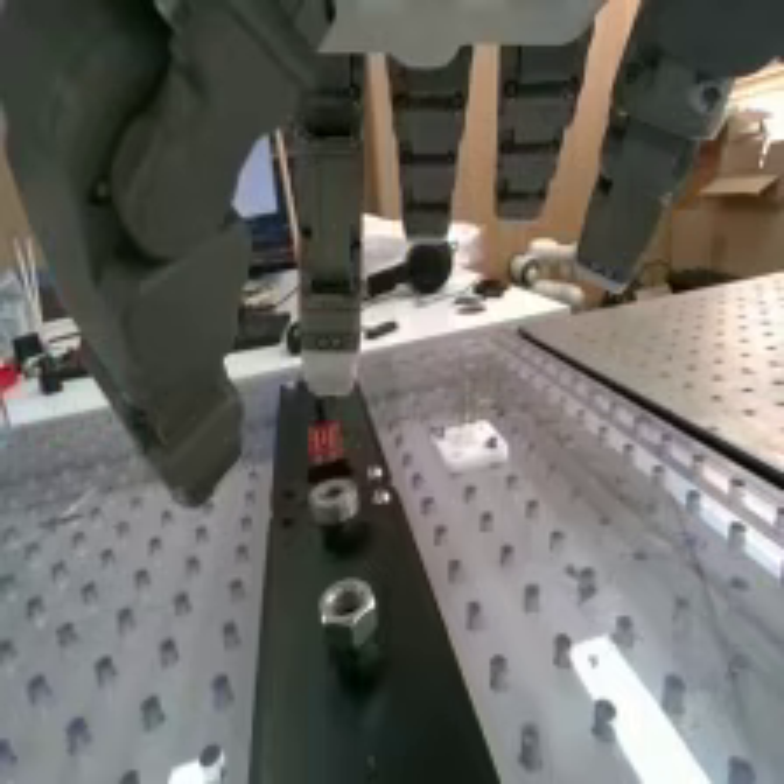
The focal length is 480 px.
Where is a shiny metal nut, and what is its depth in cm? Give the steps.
Position in the image: (348, 607)
Opposite edges: (320, 614), (376, 614)
Size in pixels = 376 − 320 = 56 px
Real size ≈ 1.9 cm
Distance from the camera = focal length × real size / size in pixels = 480 × 1.9 / 56 = 16.3 cm
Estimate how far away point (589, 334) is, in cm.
48.4
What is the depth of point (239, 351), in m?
0.890
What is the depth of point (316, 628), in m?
0.186
